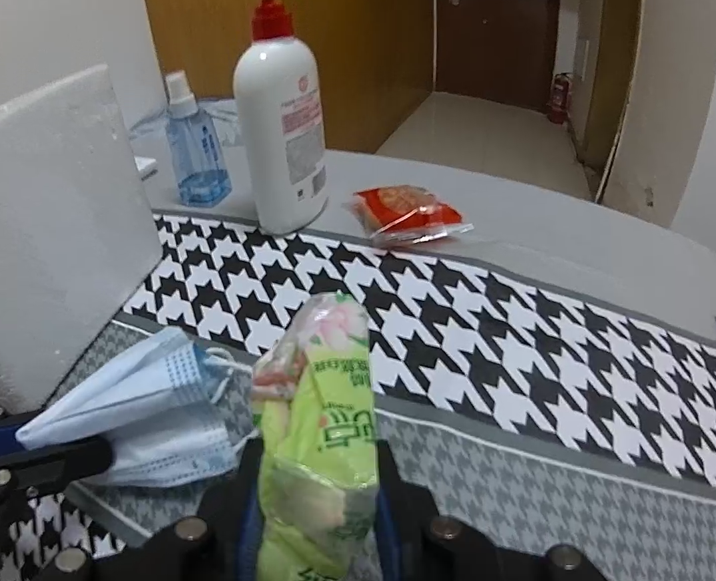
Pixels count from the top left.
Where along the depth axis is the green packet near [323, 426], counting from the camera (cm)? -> The green packet near [323, 426] sits about 9.0 cm away.
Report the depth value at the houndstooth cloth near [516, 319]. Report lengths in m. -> Roughly 0.242 m from the viewpoint.
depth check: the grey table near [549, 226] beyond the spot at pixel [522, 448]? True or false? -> True.
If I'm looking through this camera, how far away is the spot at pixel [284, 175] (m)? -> 0.279 m or so.
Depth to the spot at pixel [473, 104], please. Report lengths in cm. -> That's 316.5 cm.
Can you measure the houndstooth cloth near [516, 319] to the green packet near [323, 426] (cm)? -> That's roughly 18.6 cm.
